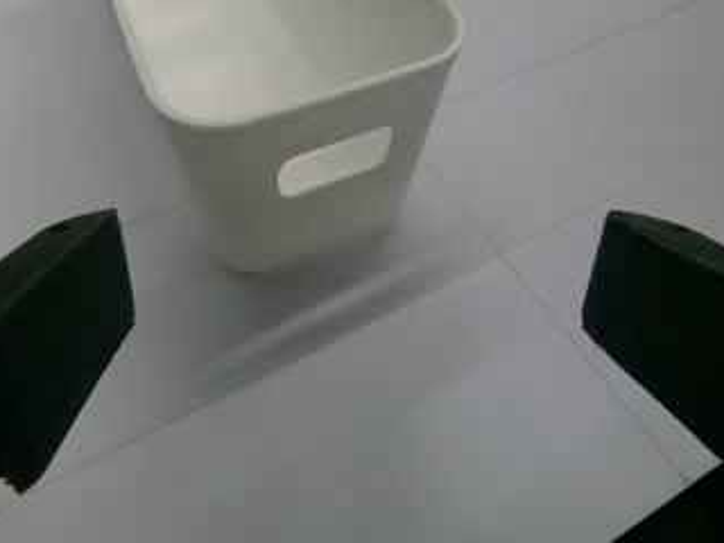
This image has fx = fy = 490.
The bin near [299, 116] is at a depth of 133 millimetres.
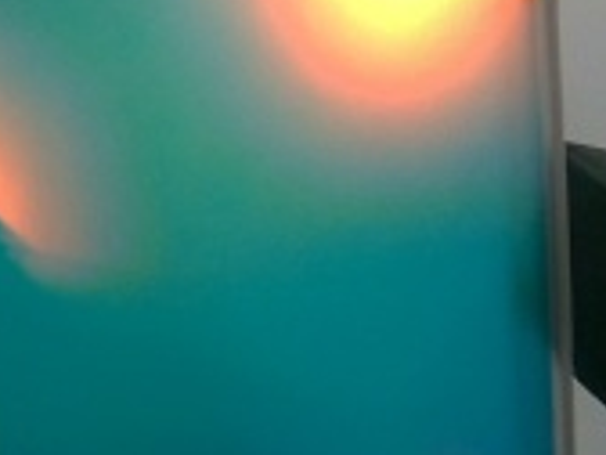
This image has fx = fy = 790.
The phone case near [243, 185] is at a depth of 78 millimetres.
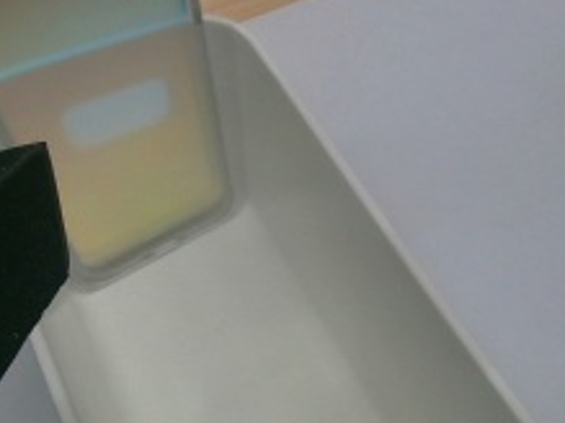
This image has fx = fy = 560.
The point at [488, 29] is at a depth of 344 millimetres.
